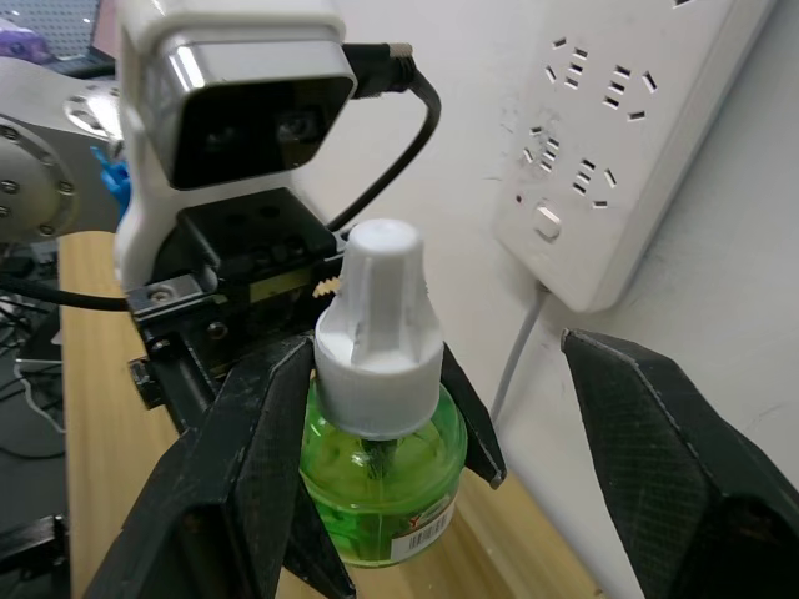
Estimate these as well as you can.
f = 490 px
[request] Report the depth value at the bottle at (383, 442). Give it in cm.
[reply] 11.0 centimeters
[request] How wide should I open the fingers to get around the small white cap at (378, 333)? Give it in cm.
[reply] 2.7 centimeters
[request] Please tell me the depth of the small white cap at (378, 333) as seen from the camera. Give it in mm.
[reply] 100 millimeters
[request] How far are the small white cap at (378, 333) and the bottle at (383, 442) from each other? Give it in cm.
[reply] 2.7 centimeters
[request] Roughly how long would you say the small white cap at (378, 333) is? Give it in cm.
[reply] 4.7 centimeters
